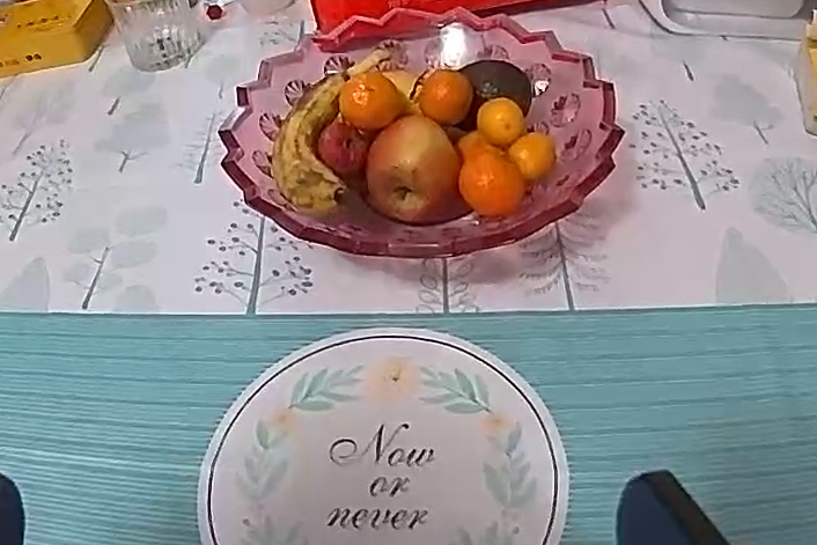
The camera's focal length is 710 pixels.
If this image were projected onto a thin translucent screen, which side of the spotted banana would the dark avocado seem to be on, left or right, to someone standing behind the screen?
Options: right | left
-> left
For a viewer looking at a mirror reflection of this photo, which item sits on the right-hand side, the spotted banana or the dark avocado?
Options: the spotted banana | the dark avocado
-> the spotted banana
